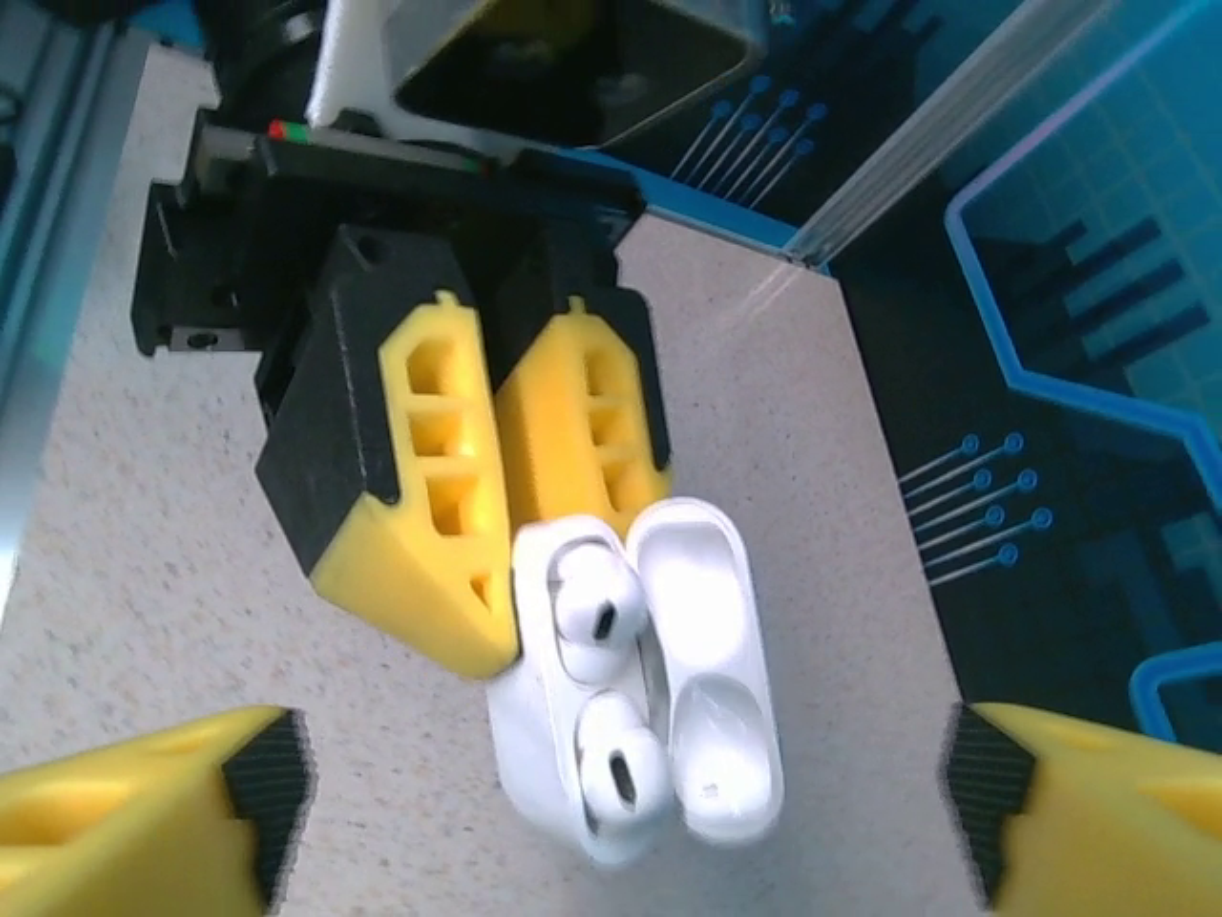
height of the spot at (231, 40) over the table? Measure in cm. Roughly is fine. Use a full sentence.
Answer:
Measured up from the table, the spot at (231, 40) is at 32 cm.
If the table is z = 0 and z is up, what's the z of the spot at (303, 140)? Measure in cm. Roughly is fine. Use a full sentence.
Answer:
The spot at (303, 140) is 35 cm above the table.
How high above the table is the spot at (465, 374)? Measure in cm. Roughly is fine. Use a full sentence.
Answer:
Relative to the table, the height of the spot at (465, 374) is 35 cm.
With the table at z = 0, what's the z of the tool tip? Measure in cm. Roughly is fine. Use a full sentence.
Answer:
To bring its tips level with the table, the hand must descend 37 cm.
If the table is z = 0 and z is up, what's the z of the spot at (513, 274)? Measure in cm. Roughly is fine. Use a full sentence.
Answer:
The spot at (513, 274) is 34 cm above the table.
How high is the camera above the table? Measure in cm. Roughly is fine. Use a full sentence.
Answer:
The camera is 45 cm above the table.
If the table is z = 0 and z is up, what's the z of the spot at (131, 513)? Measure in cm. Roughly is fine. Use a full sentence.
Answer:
Measured up from the table, the spot at (131, 513) is at 0 cm.
